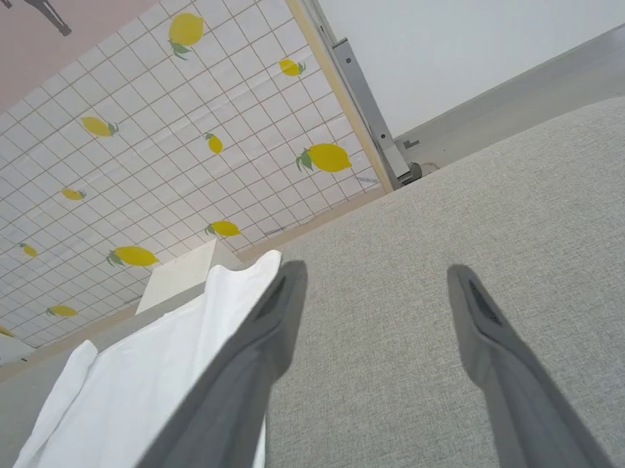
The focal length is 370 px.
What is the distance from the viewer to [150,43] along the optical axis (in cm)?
72.8

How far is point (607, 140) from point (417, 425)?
281 millimetres

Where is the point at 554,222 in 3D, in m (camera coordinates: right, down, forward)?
(0.175, -0.008, 0.242)

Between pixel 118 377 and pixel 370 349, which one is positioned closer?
pixel 370 349

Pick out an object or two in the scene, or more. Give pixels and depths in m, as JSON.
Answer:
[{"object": "wood-framed partition", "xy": [111, 166], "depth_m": 0.886}, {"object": "bare white wall", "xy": [483, 25], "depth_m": 0.843}]

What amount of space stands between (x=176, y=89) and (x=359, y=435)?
76.3 cm

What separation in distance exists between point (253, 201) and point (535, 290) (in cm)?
80.0

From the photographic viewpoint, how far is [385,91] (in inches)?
37.25

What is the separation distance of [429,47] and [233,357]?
0.991 metres

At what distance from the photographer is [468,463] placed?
170 mm

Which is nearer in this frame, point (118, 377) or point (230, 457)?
point (230, 457)

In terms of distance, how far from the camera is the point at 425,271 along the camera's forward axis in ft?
0.890

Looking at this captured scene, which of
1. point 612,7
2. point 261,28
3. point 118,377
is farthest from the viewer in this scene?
point 612,7

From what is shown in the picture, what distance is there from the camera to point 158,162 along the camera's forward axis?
0.882m

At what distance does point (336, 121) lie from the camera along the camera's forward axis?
81.6cm

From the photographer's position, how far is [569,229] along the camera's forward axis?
0.761 feet

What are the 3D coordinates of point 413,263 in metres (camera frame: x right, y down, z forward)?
(0.081, 0.024, 0.285)

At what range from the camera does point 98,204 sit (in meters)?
0.950
